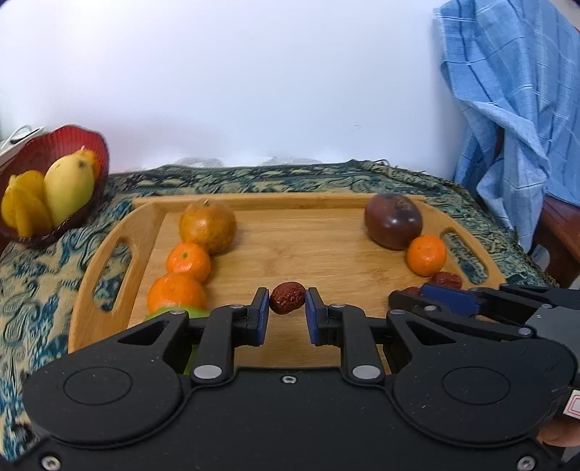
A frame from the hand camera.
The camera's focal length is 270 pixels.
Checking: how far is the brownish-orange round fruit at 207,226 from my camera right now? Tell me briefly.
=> Roughly 22.0 centimeters.
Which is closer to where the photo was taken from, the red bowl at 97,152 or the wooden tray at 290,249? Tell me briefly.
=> The wooden tray is closest.
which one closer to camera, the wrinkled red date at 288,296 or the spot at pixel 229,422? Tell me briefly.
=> Going with the spot at pixel 229,422.
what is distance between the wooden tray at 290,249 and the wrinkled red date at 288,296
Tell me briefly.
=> Straight line: 10.8 centimeters.
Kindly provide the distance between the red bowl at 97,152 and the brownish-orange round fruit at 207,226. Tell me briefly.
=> They're about 26.5 centimeters apart.
